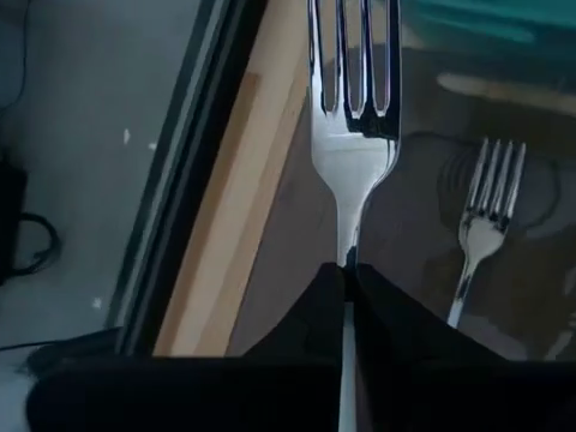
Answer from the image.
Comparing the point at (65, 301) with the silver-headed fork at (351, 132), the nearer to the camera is the silver-headed fork at (351, 132).
